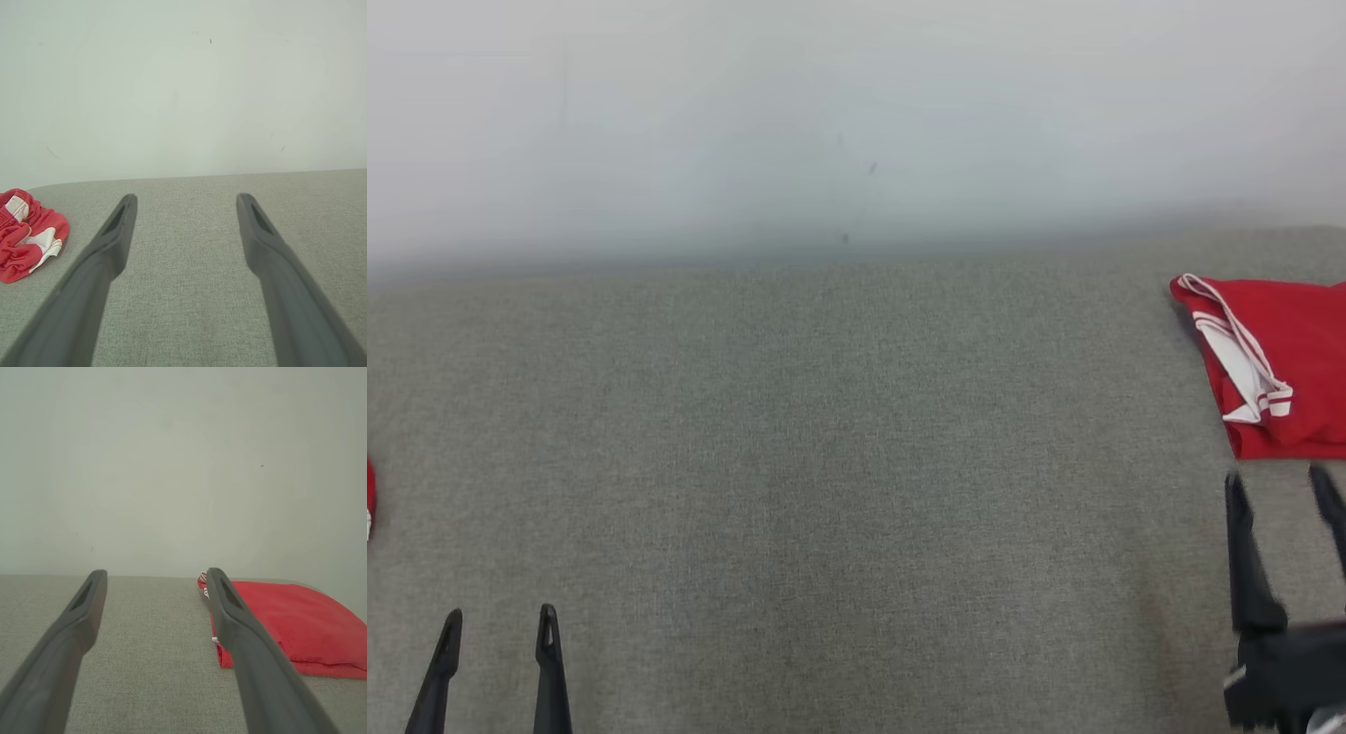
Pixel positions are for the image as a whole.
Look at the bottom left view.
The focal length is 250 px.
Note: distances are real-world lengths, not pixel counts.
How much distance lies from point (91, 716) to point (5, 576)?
0.346m

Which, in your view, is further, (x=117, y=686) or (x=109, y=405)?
(x=109, y=405)

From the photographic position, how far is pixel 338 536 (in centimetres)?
63.2

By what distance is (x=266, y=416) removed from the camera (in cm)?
53.8

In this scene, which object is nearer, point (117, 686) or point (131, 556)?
point (117, 686)

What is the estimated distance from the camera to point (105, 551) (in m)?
0.597

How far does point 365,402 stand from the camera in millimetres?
546

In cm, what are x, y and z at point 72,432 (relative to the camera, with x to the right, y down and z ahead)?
(-22.9, -24.4, 51.4)

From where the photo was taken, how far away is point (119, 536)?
58.9cm

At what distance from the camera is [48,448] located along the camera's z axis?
518 millimetres

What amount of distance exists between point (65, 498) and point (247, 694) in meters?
0.581

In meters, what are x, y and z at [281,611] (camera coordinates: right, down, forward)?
(0.124, 0.077, 0.320)

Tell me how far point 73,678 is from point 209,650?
0.238 metres

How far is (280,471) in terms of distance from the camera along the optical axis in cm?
57.3

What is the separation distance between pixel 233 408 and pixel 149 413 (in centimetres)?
16.8

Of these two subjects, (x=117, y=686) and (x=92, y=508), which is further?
(x=92, y=508)

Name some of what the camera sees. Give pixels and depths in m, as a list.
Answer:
- folded garment [297, 631]: 0.283 m

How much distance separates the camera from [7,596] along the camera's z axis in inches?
13.95
